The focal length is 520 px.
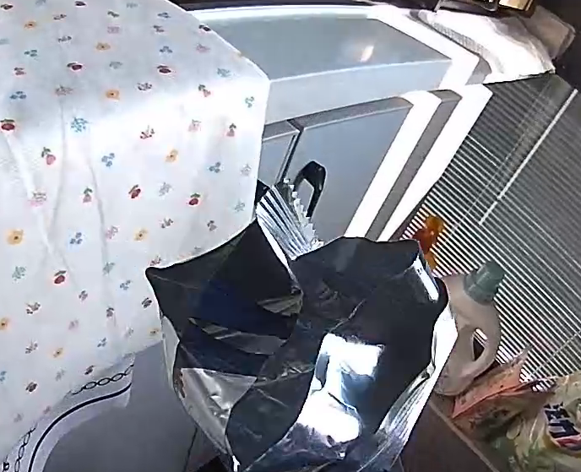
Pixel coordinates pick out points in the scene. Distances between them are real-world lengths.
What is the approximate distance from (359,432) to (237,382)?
0.025 m

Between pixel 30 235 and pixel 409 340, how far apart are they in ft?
0.611

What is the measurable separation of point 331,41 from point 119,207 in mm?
205

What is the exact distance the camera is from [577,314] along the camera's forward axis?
73.4 centimetres

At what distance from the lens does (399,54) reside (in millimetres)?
389

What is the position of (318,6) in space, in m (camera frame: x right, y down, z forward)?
(0.021, -0.192, 0.402)

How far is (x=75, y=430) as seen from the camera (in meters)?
0.438

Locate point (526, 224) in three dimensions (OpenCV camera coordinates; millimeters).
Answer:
(367, -29, 758)

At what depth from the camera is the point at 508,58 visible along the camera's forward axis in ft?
1.653

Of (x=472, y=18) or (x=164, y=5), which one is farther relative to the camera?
(x=472, y=18)

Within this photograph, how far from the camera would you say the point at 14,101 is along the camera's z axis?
0.207 m

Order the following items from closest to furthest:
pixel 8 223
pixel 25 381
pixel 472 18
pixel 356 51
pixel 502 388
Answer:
pixel 8 223 < pixel 25 381 < pixel 356 51 < pixel 472 18 < pixel 502 388

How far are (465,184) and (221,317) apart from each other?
775 millimetres

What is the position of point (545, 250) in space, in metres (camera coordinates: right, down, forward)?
(0.398, 0.010, 0.748)

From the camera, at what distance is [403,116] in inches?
18.60

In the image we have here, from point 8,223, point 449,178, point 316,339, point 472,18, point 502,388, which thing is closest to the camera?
point 316,339

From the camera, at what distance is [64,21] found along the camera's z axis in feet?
0.860

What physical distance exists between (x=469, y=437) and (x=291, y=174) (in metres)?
0.634

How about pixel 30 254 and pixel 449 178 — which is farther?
pixel 449 178

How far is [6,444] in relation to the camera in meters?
0.258

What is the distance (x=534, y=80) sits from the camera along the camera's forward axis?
0.674 m

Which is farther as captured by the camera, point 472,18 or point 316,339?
point 472,18

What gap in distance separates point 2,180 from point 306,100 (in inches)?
7.76
